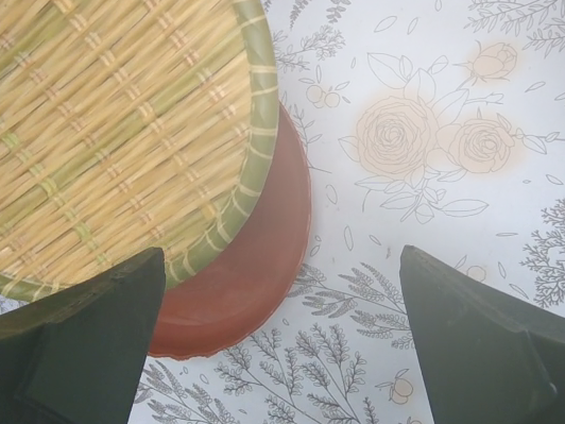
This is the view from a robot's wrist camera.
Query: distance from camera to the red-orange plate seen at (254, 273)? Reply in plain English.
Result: That's 23.3 centimeters.
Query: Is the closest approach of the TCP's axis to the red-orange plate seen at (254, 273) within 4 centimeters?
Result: No
